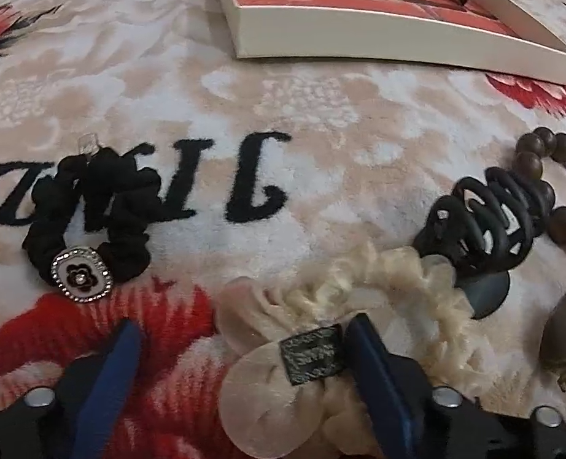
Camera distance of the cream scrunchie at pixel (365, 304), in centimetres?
11.4 centimetres

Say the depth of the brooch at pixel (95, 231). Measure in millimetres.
142 millimetres

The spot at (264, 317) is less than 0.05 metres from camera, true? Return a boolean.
false

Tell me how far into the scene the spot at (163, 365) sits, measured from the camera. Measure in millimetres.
110 millimetres

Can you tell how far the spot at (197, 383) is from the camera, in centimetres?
10.8 centimetres

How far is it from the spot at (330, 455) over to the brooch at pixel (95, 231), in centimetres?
12.1 centimetres

